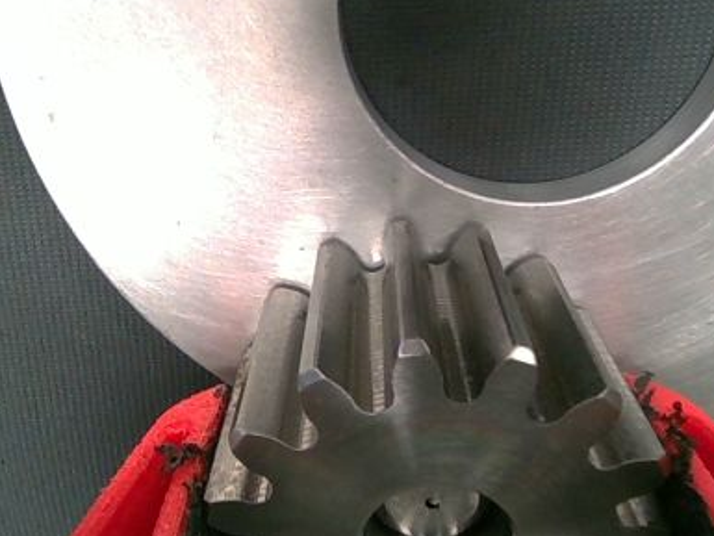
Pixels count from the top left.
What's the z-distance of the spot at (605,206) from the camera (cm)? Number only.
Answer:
9.3
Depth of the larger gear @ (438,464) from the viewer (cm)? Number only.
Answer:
7.3
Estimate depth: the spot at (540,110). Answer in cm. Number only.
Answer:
9.3
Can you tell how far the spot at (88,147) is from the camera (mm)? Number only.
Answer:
90
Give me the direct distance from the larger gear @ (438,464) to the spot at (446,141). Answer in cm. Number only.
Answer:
4.3
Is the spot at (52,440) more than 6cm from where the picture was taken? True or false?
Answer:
True.
